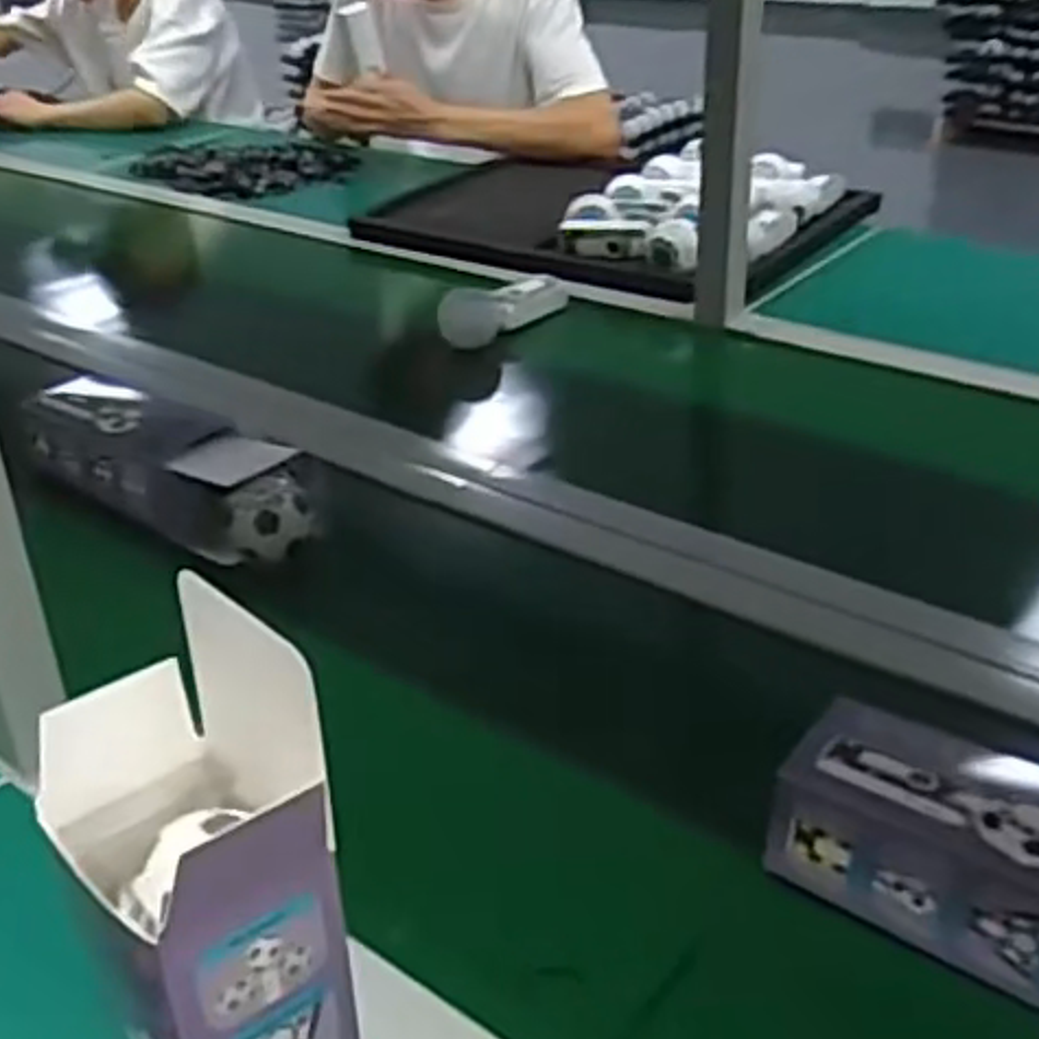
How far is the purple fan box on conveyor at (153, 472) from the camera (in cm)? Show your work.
Endpoints: (22, 412), (318, 530)
Real size ≈ 25.6 cm
Size in the image = √((318 - 22)² + (530 - 412)²) = 319 px
Focal length ≈ 1220 px
Depth = focal length × real size / size in the image = 1220 × 25.6 / 319 = 97.9 cm
